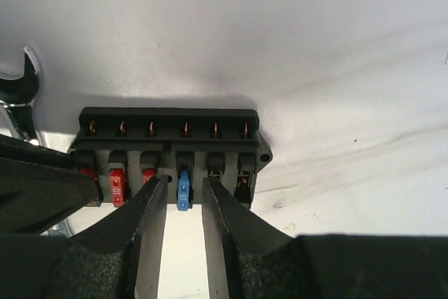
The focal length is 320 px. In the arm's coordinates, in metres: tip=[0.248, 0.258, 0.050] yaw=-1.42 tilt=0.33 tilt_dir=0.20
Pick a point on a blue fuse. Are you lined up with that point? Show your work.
Blue fuse: pixel (184, 184)
Spot straight below the gripper: (179, 171)
Offset right in the picture ≈ 0.003 m
Offset up in the picture ≈ -0.005 m
Picture right, in the arm's axes = (cos(yaw), sin(yaw)) = (cos(-1.42), sin(-1.42)) = (0.150, -0.989)
Picture up, in the arm's axes = (-sin(yaw), cos(yaw)) = (0.989, 0.150)
Move = offset right * picture right + offset up * picture up = 0.003 * (0.150, -0.989) + (-0.005) * (0.989, 0.150) = (-0.004, -0.004) m
Goal = tip + move = (0.248, 0.258) + (-0.004, -0.004) = (0.244, 0.254) m
Length of the move = sqrt((-0.004)^2 + (-0.004)^2) = 0.006 m
Lined up (within 0.02 m)? 0.006 < 0.02, so yes
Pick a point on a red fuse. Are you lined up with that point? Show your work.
Red fuse: pixel (118, 180)
Spot straight below the gripper: (179, 171)
Offset right in the picture ≈ -0.029 m
Offset up in the picture ≈ -0.002 m
Picture right, in the arm's axes = (cos(yaw), sin(yaw)) = (cos(-1.42), sin(-1.42)) = (0.150, -0.989)
Picture up, in the arm's axes = (-sin(yaw), cos(yaw)) = (0.989, 0.150)
Move = offset right * picture right + offset up * picture up = -0.029 * (0.150, -0.989) + (-0.002) * (0.989, 0.150) = (-0.006, 0.028) m
Goal = tip + move = (0.248, 0.258) + (-0.006, 0.028) = (0.242, 0.286) m
Length of the move = sqrt((-0.006)^2 + 0.028^2) = 0.029 m
Lined up (within 0.02 m)? 0.029 >= 0.02, so no
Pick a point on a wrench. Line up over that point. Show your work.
Wrench: pixel (13, 96)
Spot straight below the gripper: (179, 171)
Offset right in the picture ≈ -0.084 m
Offset up in the picture ≈ 0.031 m
Picture right, in the arm's axes = (cos(yaw), sin(yaw)) = (cos(-1.42), sin(-1.42)) = (0.150, -0.989)
Picture up, in the arm's axes = (-sin(yaw), cos(yaw)) = (0.989, 0.150)
Move = offset right * picture right + offset up * picture up = -0.084 * (0.150, -0.989) + 0.031 * (0.989, 0.150) = (0.018, 0.088) m
Goal = tip + move = (0.248, 0.258) + (0.018, 0.088) = (0.266, 0.346) m
Length of the move = sqrt(0.018^2 + 0.088^2) = 0.090 m
Already lined up (within 0.02 m)? 0.090 >= 0.02, so no
